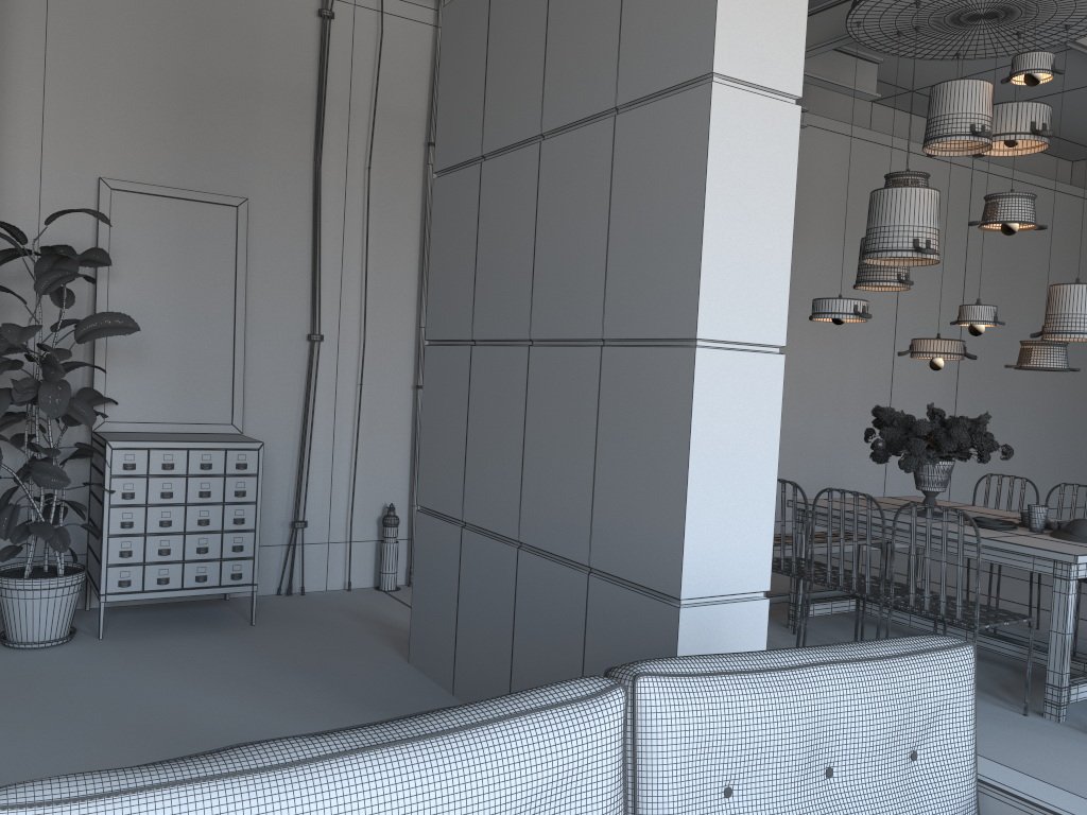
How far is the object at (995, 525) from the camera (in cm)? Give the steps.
Edges: (973, 520), (1017, 525)
Real size: about 23.9 cm
Size in the image = sqrt((1017 - 973)^2 + (525 - 520)^2) = 44 px
Focal length: about 940 px
Distance from the camera = focal length * real size / size in the image = 940 * 23.9 / 44 = 510.6 cm
